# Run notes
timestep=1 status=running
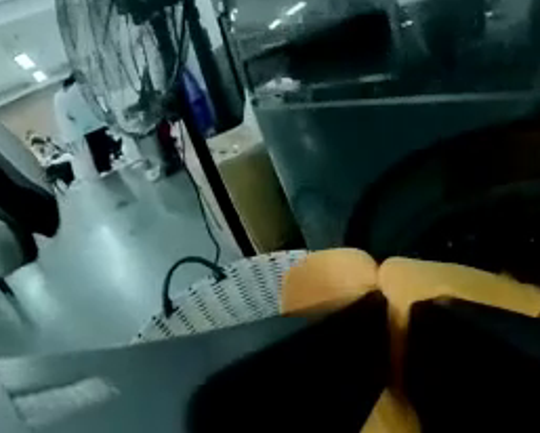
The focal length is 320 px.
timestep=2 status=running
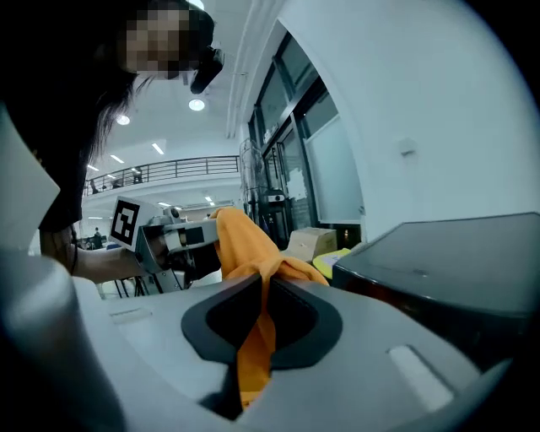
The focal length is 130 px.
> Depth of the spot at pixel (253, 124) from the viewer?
Roughly 399.9cm
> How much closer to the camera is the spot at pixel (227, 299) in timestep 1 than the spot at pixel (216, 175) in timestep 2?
388.0cm
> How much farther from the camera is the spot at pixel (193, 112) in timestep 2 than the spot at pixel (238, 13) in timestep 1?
324.7cm
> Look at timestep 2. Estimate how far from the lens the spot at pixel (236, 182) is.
Roughly 489.6cm
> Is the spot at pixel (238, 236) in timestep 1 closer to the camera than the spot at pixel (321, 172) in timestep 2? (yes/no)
Yes
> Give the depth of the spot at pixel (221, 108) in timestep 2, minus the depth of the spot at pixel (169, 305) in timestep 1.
301.2cm
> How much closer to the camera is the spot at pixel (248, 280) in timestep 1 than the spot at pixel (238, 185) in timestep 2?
437.0cm
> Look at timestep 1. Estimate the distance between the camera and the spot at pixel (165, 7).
Roughly 70.4cm
